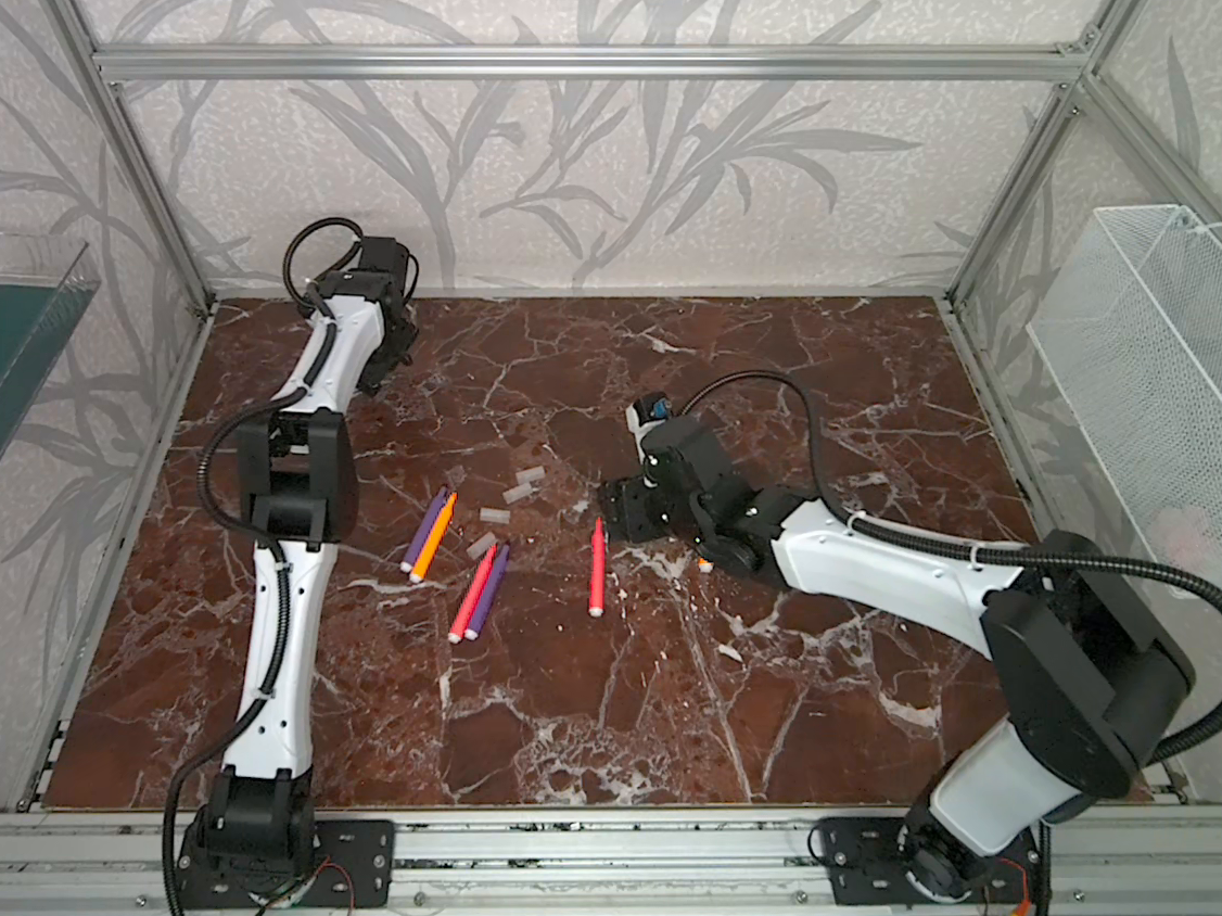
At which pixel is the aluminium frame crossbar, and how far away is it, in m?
(1040, 65), 0.969 m
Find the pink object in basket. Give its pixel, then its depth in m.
(1189, 548), 0.736 m
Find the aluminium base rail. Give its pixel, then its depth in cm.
(3, 863), 76.6 cm
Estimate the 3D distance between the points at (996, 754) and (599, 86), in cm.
81.8
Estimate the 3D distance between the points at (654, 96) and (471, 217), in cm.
31.8
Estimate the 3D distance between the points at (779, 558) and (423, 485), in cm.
52.0
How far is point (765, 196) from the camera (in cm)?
115.3
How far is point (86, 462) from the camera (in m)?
0.992
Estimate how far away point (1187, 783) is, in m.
0.843
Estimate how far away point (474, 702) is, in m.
0.850
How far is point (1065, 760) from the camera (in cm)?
47.7
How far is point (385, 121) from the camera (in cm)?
105.5
